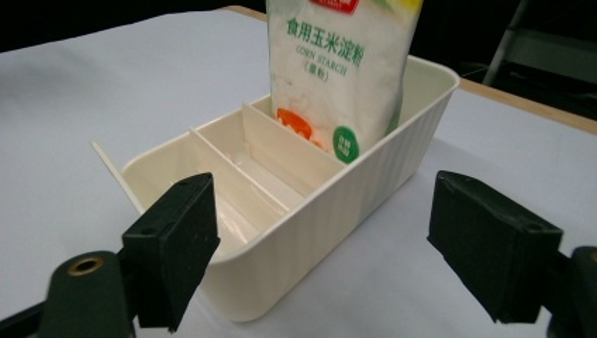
Pixel (158, 293) is at a depth of 65 millimeters.
Pixel (26, 278) is at a depth of 209 millimeters.
Pixel (176, 19) is at a depth of 596 millimeters.
Pixel (397, 268) is at a depth of 216 millimeters.
Pixel (489, 55) is at a depth of 1907 millimeters.
Pixel (318, 28) is at a depth of 197 millimeters.
The range from the camera to pixel (154, 185) is 237 millimeters.
The estimated distance from pixel (158, 293) to pixel (26, 278) is 218 millimeters.
